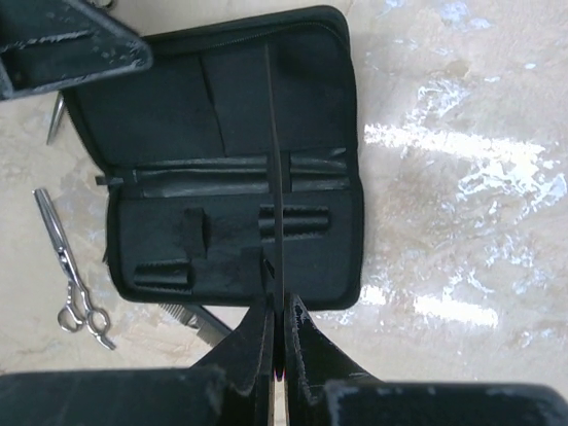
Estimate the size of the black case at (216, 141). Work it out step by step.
Physical span ≈ 21.1 cm
Endpoints: (201, 28), (239, 305)
Span in pixels = √((239 − 201)² + (305 − 28)²) = 280 px
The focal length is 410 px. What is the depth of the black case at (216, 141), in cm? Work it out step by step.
Distance = focal length × physical span / span in pixels = 410 × 21.1 / 280 = 30.9 cm
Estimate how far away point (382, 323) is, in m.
0.321
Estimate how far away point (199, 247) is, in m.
0.333
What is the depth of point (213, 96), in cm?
30.6
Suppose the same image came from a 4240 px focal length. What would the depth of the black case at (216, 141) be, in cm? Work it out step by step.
Distance = focal length × physical span / span in pixels = 4240 × 21.1 / 280 = 319.5 cm
